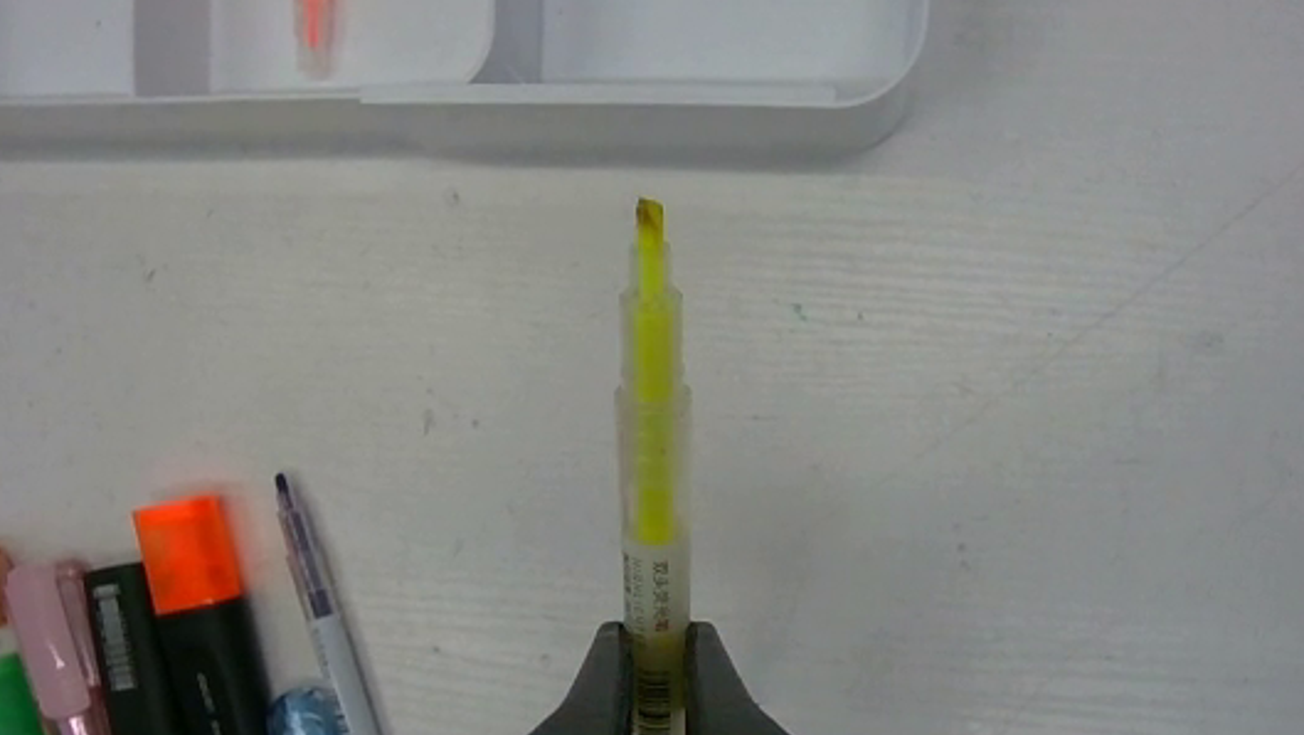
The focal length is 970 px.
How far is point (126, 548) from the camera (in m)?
0.307
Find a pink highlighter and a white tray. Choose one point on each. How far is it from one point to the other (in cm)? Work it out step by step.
Pink highlighter: at (65, 677), depth ≈ 30.0 cm
White tray: at (509, 23), depth ≈ 24.9 cm
Gap across the image ≈ 23.1 cm
Depth gap = 30.0 - 24.9 = 5.1 cm
Distance = √(gap across the image² + depth gap²) = √(23.1² + 5.1²) = 23.7 cm
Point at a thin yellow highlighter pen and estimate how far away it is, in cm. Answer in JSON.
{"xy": [656, 398], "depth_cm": 13.1}
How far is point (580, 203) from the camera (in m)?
0.272
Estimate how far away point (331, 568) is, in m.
0.295
